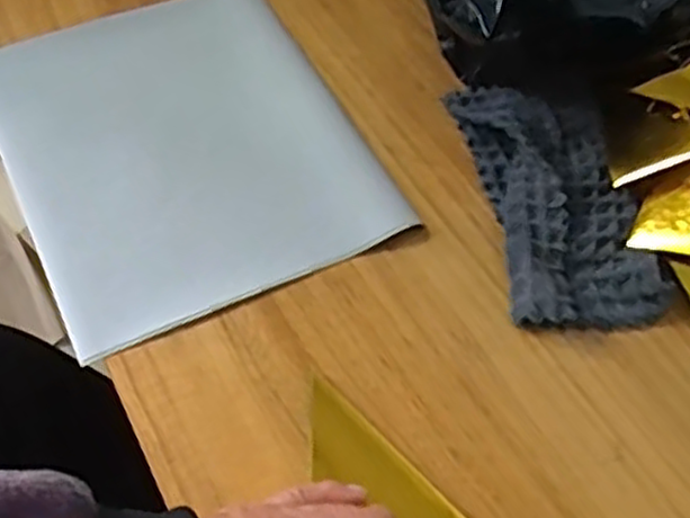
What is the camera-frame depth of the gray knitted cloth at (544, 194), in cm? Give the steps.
Edges: (521, 90), (597, 328)
Actual span across the line of sight ≈ 15.4 cm
Span in the image = sqrt((597 - 521)^2 + (328 - 90)^2) = 250 px
Focal length ≈ 820 px
Depth = focal length * actual span / span in the image = 820 * 15.4 / 250 = 50.5 cm
